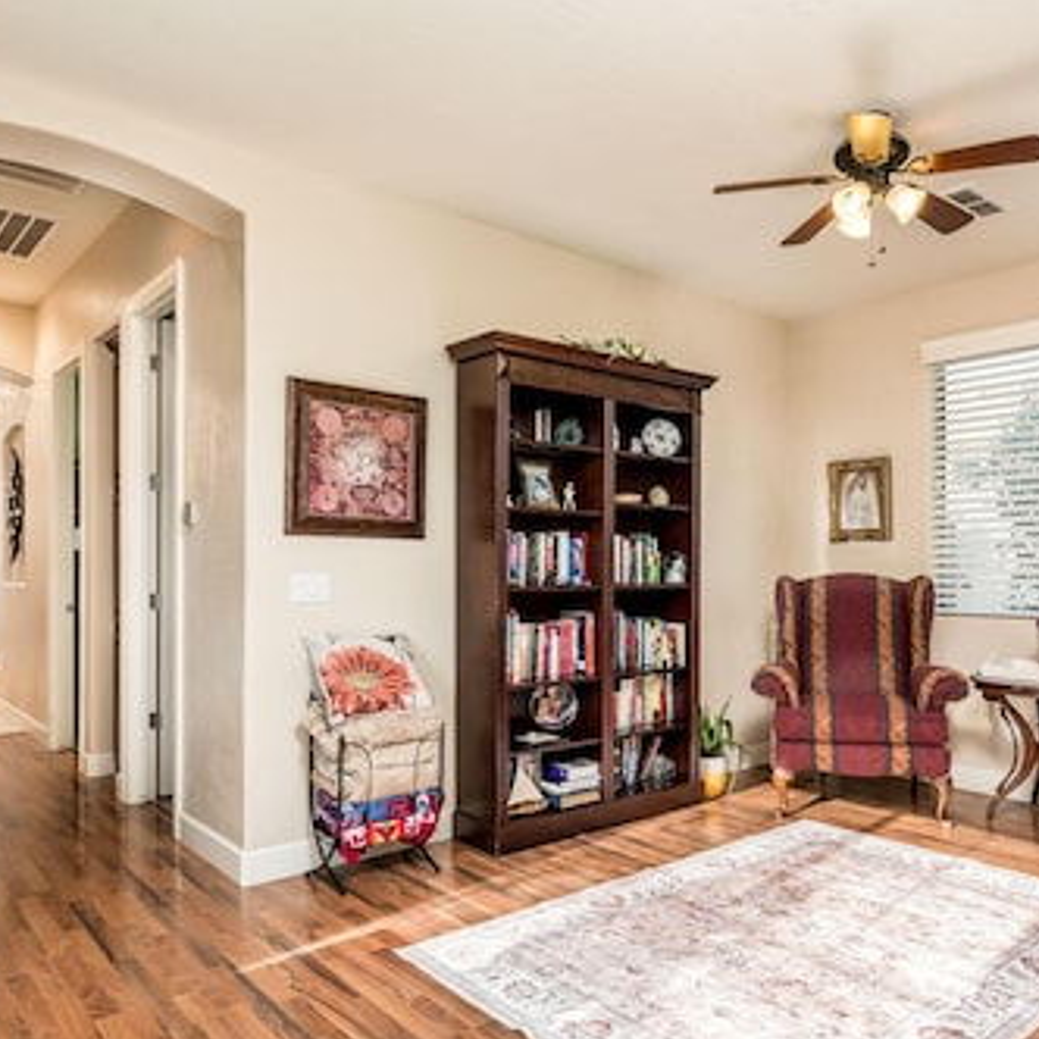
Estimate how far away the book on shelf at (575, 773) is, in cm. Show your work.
Opposite edges: (542, 779), (600, 772)
Real span ~ 26.1 cm
Span in pixels = sqrt((600 - 542)**2 + (779 - 772)**2) = 58 px
Focal length ~ 930 px
Distance from the camera = focal length * real span / span in pixels = 930 * 26.1 / 58 = 418.5 cm
